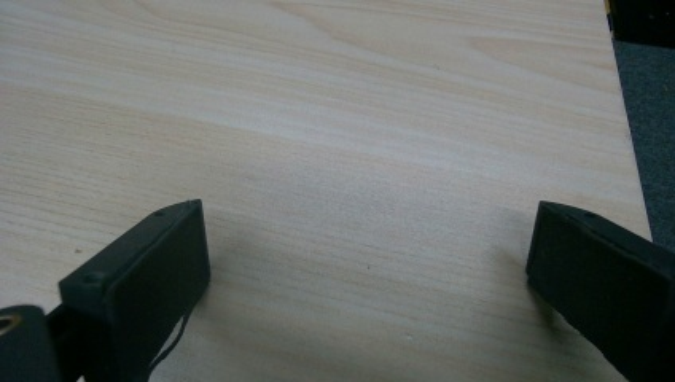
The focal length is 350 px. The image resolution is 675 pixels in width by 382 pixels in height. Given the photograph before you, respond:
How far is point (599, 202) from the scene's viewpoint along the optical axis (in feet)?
0.351

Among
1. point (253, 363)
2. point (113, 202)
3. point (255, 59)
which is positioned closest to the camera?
point (253, 363)

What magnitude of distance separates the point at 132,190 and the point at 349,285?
2.93 inches

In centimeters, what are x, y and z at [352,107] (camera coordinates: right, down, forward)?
(0.6, -3.0, 12.5)

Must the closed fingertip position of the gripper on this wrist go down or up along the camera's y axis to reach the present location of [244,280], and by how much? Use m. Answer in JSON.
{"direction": "down", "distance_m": 0.019}

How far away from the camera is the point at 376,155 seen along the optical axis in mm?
115

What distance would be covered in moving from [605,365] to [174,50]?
172 millimetres

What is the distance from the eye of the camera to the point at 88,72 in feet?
0.437

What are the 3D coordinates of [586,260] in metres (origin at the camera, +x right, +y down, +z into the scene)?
(0.050, 0.014, 0.068)

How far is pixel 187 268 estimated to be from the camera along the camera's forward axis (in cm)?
7.3

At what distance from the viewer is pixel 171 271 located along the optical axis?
0.067 metres

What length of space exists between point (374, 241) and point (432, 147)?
39 mm

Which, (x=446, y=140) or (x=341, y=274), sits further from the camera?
(x=446, y=140)

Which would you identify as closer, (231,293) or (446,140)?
(231,293)

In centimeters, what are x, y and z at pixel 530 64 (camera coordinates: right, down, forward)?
(7.6, -4.9, 13.5)

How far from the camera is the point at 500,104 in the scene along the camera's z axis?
12.5 centimetres

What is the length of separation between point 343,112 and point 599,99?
0.310 feet

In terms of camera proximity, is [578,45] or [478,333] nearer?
[478,333]

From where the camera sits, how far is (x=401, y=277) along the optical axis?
97 mm

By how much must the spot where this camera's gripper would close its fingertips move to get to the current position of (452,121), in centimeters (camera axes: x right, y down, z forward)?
(3.2, -3.1, 0.9)

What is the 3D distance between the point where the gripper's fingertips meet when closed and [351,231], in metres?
0.012

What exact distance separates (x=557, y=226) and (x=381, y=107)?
0.070 meters

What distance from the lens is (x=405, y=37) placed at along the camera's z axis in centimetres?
14.2

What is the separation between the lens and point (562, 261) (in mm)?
74

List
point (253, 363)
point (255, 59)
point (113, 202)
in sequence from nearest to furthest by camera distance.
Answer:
point (253, 363) → point (113, 202) → point (255, 59)

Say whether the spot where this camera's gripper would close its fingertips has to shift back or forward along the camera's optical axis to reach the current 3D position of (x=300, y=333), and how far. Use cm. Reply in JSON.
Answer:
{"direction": "back", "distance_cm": 2.3}

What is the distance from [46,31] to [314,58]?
11.4cm
